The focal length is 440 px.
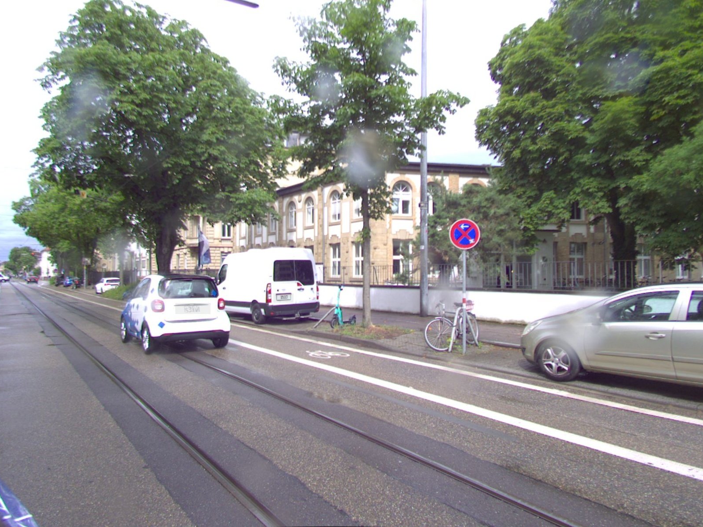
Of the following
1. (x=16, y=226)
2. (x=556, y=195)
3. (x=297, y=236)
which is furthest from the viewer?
(x=16, y=226)

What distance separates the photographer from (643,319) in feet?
19.6

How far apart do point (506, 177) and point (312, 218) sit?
14824mm

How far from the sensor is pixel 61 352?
27.6 ft

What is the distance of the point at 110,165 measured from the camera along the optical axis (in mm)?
28582

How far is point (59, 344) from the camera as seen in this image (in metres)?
9.36

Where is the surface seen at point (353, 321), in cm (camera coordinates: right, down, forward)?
(6, 164, 1277)

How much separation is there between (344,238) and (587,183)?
14.4 metres

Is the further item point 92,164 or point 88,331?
point 92,164

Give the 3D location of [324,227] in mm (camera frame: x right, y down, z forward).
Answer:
(-1883, -2399, 30210)

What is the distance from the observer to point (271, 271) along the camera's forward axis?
13808 millimetres

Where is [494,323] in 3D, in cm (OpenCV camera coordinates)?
(418, 172, 1309)

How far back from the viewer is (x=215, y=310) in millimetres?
7874

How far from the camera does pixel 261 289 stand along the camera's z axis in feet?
45.8

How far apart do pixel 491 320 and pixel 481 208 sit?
845 cm

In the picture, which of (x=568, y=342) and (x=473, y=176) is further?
(x=473, y=176)

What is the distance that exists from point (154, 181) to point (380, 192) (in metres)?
17.2

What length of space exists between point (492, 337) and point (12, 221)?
6919cm

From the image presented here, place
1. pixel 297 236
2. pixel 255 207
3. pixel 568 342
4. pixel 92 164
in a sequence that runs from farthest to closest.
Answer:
pixel 297 236, pixel 92 164, pixel 255 207, pixel 568 342

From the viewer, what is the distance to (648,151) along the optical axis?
57.4 feet

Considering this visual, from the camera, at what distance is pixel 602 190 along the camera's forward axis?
18.4m

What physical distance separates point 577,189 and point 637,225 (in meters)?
4.04
